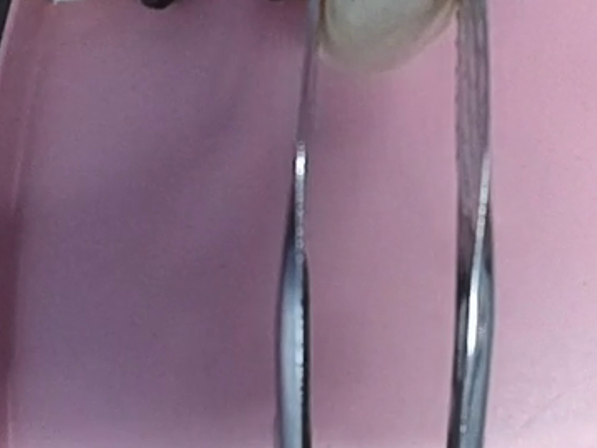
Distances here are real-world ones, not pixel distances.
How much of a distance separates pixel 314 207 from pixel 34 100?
8.7 cm

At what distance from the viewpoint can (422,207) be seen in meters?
0.138

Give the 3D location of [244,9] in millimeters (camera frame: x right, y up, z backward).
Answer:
(-15, 57, -142)

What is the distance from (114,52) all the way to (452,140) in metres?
0.095

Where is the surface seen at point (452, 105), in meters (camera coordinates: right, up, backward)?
(0.039, 0.030, -0.136)

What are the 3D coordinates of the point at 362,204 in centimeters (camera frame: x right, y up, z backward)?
(1.6, 0.5, -14.0)

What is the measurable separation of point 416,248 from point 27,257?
11.0 cm

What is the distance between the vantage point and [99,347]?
0.150 m

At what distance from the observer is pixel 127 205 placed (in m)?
0.148

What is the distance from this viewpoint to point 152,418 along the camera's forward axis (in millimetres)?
149

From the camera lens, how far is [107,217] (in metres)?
0.149

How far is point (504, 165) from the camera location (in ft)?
0.443

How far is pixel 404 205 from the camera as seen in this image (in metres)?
0.139

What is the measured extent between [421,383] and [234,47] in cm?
10.1

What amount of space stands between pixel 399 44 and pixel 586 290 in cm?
8.0

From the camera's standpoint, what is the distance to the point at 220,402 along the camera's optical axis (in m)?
0.146

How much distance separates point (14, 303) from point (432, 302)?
120mm

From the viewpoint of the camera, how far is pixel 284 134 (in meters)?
0.142
